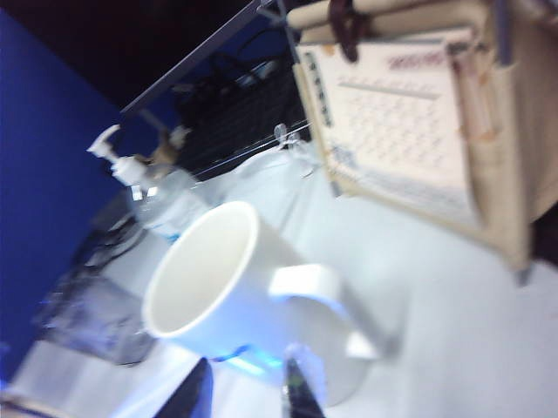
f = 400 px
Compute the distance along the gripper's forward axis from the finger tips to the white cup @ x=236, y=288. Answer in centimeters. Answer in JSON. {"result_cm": 7.1}
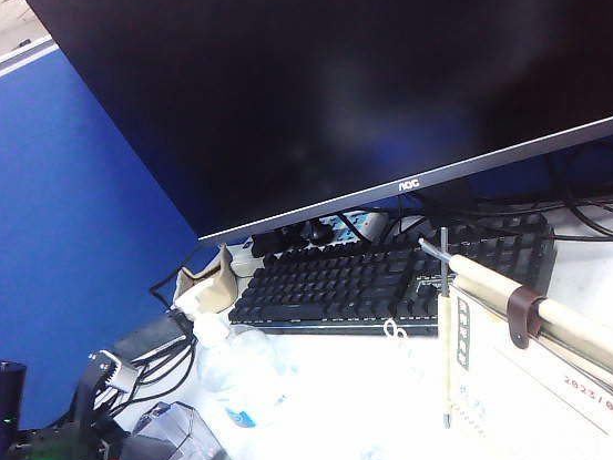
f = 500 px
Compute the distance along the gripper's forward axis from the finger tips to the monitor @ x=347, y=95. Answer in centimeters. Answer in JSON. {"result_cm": 43.9}
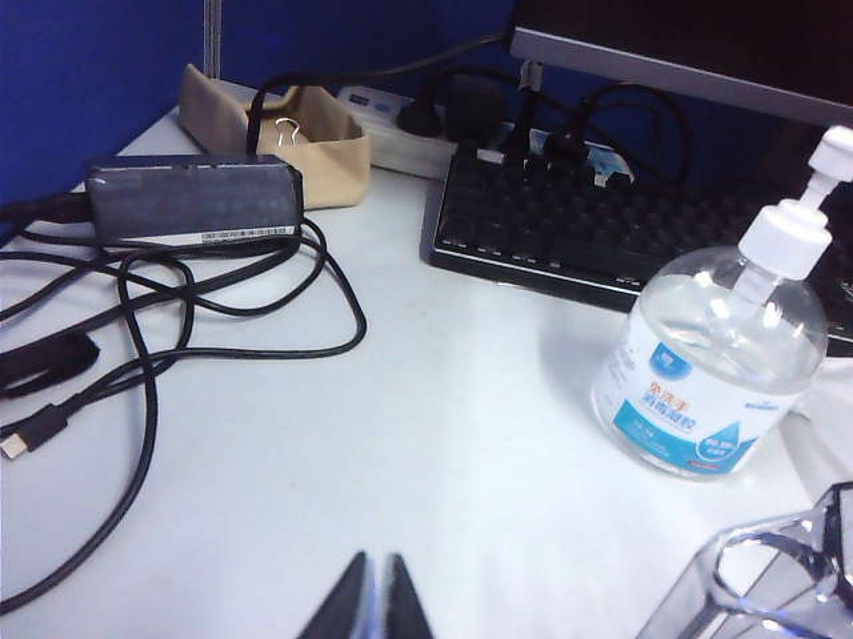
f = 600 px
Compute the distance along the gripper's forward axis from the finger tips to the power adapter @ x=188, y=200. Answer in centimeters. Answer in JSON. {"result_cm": 26.0}
